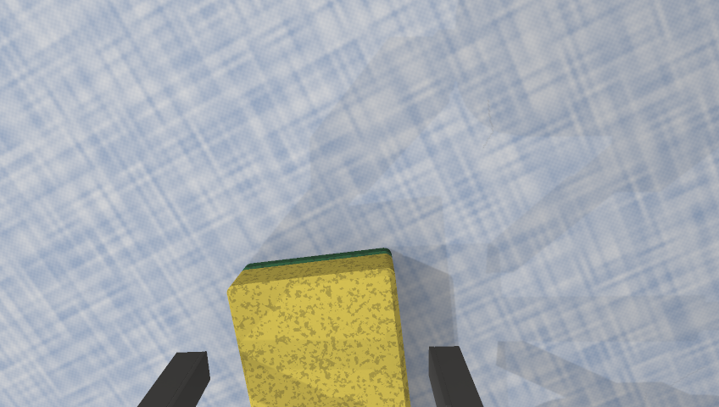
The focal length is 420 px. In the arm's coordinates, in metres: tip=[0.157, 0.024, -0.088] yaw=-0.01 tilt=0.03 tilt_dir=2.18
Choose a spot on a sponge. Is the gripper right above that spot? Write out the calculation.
Sponge: pixel (321, 331)
Spot straight below the gripper: (320, 353)
Error right in the image ≈ 0.001 m
Error up in the image ≈ 0.009 m
Image right, in the arm's axes = (cos(yaw), sin(yaw)) = (cos(-0.01), sin(-0.01)) = (1.000, -0.010)
Image up, in the arm's axes = (-sin(yaw), cos(yaw)) = (0.010, 1.000)
Move = error right × image right + error up × image up = 0.001 × (1.000, -0.010) + 0.009 × (0.010, 1.000) = (0.001, 0.009) m
Target = tip + move = (0.157, 0.024) + (0.001, 0.009) = (0.158, 0.033) m
Distance to move = √(0.001² + 0.009²) = 0.009 m
Lined up (within 0.02 m)? 0.009 < 0.02, so yes
